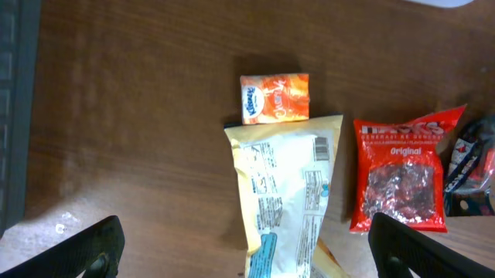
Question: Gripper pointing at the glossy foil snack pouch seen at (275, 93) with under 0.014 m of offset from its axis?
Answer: No.

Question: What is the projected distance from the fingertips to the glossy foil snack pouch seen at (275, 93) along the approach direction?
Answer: Projected onto the approach axis, the distance from the fingertips to the glossy foil snack pouch seen at (275, 93) comes to 0.193 m.

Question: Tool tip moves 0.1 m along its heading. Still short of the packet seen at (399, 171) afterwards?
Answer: Yes.

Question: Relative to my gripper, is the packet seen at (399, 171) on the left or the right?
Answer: In this image, the packet seen at (399, 171) sits on the gripper's right.

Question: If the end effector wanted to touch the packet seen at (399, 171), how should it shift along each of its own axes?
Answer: Using the gripper's own axes, the move from the fingertips to the packet seen at (399, 171) is 0.171 m to the right, 0.083 m down and 0.167 m forward.

